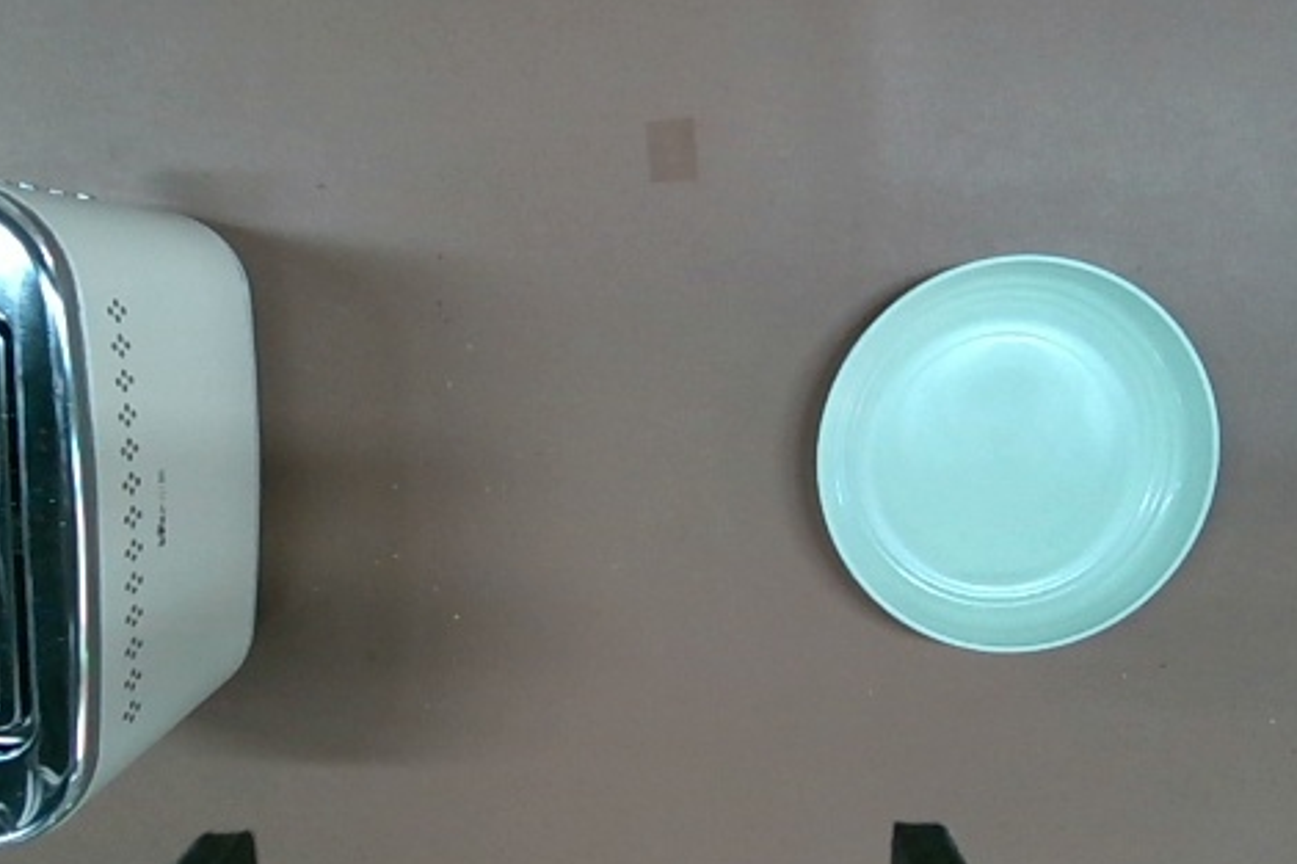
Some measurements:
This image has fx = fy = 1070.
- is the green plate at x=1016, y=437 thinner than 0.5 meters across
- yes
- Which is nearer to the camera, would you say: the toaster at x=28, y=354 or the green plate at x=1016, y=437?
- Should be the toaster.
